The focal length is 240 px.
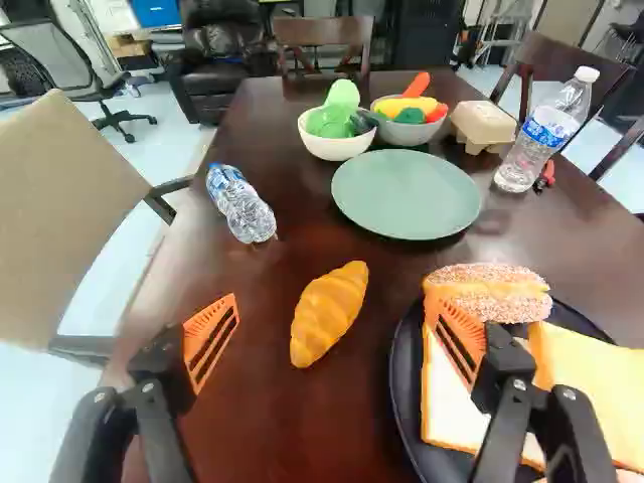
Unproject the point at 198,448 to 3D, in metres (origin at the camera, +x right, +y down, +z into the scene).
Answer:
(-0.118, 0.174, 0.207)

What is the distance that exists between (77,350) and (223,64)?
2.531 m

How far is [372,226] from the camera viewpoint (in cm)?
36.3

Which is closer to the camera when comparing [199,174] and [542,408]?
[542,408]

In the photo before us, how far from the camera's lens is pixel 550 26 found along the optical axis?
127.71 inches

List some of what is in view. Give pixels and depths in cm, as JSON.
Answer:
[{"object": "bare green plate", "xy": [407, 194], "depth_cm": 42.4}, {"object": "egg carton", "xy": [483, 125], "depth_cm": 47.9}, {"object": "beige chair", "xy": [65, 211], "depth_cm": 46.3}, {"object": "dark plate", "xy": [405, 403], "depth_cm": 22.1}, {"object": "golden croissant", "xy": [328, 315], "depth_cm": 24.4}]

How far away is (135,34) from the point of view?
2.494 metres

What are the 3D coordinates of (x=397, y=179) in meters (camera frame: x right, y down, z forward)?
(0.123, -0.135, 0.452)

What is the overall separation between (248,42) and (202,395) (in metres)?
2.755

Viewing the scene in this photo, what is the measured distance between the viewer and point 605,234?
14.11 inches

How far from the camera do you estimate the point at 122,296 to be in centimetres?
110.3

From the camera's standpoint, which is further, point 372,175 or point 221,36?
point 221,36

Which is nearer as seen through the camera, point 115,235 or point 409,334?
point 409,334

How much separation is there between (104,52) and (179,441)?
4563 mm

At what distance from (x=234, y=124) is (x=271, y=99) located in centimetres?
19.5

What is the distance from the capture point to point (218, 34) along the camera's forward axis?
2036mm

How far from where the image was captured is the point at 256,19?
2.023 m

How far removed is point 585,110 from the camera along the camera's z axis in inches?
12.62
